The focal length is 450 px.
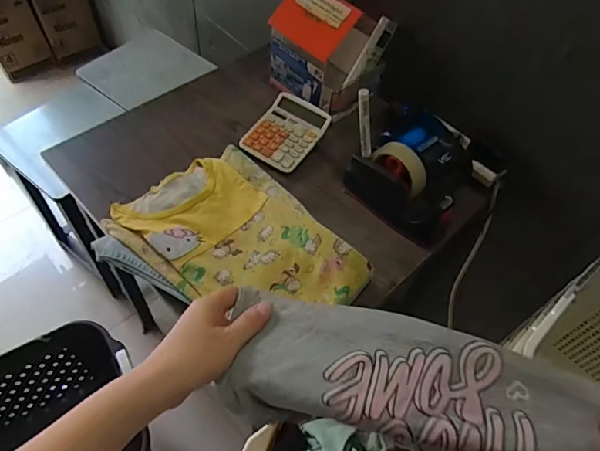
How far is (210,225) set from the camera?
2.253 ft

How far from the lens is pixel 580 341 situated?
2.903 feet

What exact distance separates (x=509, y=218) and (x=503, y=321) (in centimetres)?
23.0

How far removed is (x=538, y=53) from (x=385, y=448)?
61.0 cm

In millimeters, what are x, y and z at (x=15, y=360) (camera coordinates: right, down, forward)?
(-642, 304, 1024)

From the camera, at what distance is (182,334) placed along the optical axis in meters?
0.379

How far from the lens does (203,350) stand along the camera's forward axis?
37.9 cm

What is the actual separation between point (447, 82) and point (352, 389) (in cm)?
62.6

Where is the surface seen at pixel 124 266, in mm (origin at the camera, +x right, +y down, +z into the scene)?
(-258, 60, 666)

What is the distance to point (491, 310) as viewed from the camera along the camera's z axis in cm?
95.2

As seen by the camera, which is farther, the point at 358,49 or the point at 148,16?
the point at 148,16

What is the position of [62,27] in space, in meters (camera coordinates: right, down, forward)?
(-1.054, -0.879, 2.012)

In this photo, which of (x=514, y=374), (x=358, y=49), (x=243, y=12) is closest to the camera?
(x=514, y=374)

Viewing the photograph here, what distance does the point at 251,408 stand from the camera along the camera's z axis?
0.389 meters

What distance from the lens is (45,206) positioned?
4.797ft

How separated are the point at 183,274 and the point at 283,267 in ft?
0.461

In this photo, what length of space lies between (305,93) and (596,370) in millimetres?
785

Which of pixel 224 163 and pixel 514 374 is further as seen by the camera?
pixel 224 163

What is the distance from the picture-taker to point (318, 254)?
0.664m

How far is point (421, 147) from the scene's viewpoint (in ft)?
2.603

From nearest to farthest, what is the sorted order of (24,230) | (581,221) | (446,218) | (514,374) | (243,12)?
(514,374) → (446,218) → (581,221) → (243,12) → (24,230)

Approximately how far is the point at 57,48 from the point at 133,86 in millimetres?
1074
